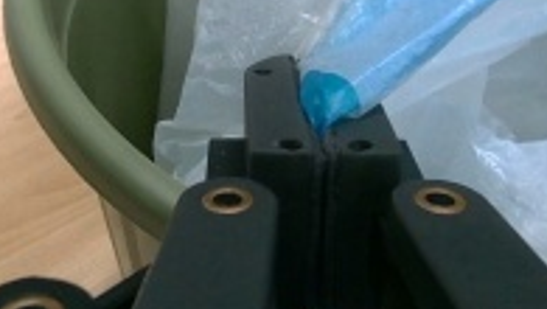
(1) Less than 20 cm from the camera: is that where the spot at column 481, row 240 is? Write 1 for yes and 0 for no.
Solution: 1
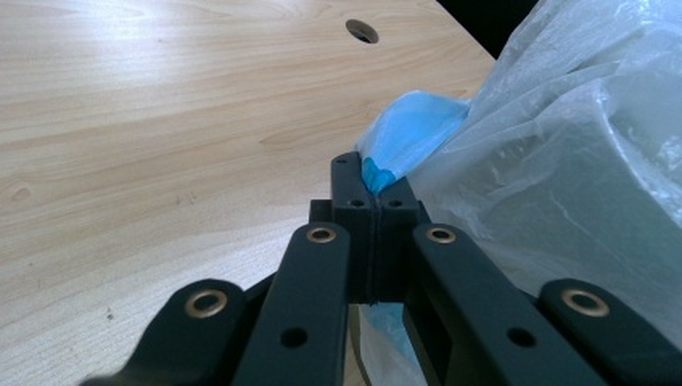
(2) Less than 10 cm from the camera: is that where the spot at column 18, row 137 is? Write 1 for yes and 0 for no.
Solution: 0
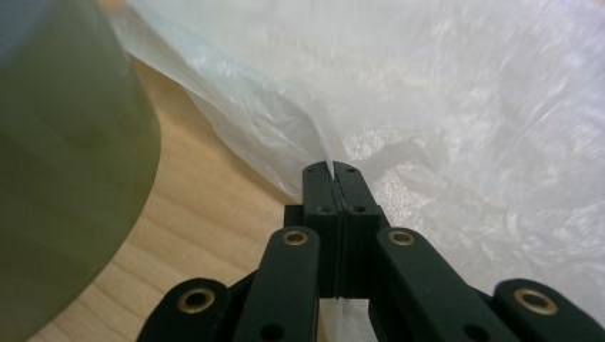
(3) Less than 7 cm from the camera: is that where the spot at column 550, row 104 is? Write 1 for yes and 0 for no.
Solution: 0
